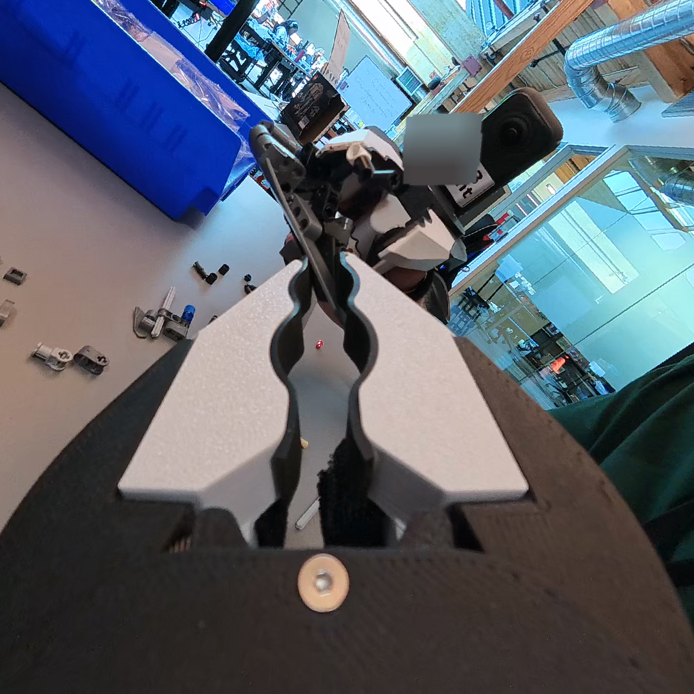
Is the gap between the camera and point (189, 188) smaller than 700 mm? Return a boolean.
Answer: True
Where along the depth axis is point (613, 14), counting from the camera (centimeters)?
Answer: Its depth is about 323.0 cm.
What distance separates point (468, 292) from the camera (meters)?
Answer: About 4.599 m from the camera.
